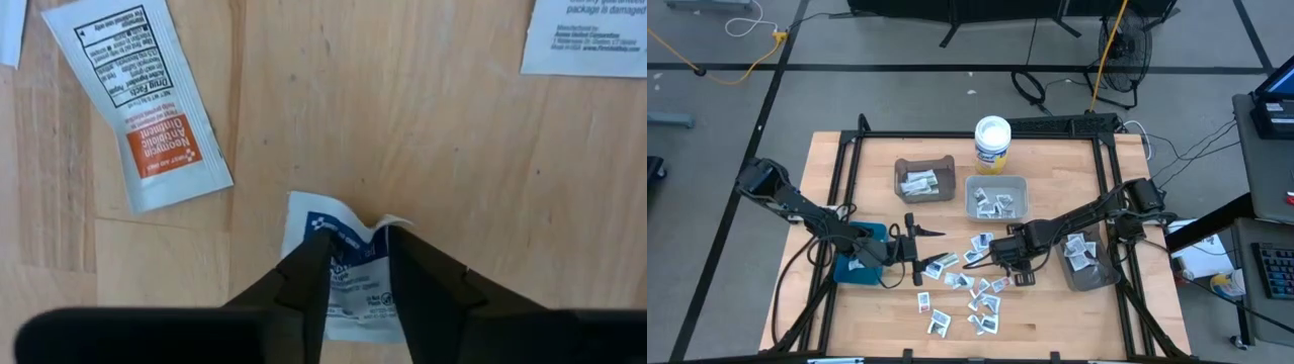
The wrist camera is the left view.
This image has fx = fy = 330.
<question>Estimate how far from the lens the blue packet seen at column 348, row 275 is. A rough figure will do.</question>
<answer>The depth is 11 cm.</answer>
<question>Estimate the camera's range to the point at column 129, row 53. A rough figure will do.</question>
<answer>The camera is 10 cm from the point at column 129, row 53.</answer>
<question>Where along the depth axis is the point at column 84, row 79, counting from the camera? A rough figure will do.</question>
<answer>It's roughly 10 cm from the lens.</answer>
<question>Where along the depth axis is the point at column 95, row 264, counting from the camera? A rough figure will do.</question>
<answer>Somewhere near 12 cm.</answer>
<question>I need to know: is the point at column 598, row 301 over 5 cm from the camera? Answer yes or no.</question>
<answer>Yes</answer>
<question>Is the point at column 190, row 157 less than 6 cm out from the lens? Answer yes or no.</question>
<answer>No</answer>
